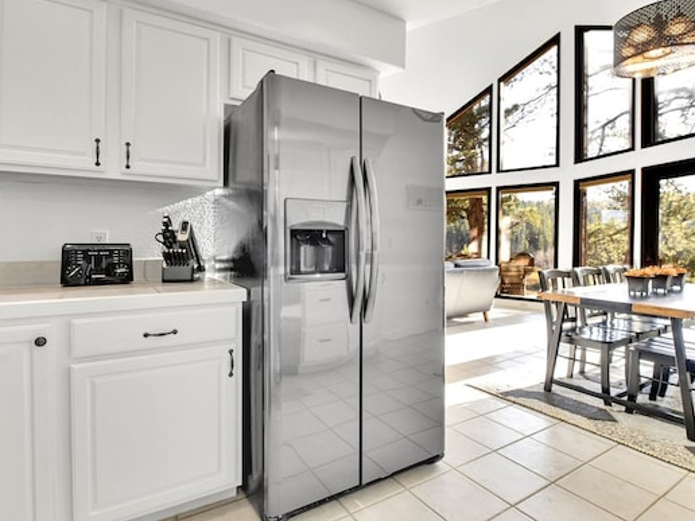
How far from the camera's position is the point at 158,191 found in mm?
2176

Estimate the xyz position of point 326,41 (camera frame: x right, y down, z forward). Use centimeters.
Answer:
(-13, -126, 233)

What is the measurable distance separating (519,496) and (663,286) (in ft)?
7.07

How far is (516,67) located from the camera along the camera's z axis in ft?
23.0

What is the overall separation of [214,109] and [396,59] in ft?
4.16

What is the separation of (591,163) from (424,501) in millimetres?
5894

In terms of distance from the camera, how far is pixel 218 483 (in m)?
1.68

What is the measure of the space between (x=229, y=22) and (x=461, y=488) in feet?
8.36

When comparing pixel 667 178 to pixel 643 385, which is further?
pixel 667 178

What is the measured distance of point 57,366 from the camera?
1.35 meters

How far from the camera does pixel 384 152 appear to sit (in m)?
1.81

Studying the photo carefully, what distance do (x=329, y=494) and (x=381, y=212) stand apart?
1.24m

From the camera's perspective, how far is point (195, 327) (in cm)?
159

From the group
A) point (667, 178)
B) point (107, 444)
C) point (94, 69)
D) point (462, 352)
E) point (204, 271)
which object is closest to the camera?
point (107, 444)

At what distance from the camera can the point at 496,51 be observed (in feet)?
23.3

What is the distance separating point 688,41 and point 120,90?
370 centimetres

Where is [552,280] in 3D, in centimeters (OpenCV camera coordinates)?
(168, 17, 346)

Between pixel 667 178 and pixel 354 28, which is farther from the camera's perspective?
pixel 667 178

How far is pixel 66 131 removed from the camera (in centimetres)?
170

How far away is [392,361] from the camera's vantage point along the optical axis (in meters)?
1.86

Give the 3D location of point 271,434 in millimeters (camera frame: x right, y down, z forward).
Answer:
(-303, 684, 1581)

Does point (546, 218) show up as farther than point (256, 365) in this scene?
Yes

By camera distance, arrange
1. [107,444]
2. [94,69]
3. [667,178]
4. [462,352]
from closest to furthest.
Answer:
[107,444] < [94,69] < [462,352] < [667,178]
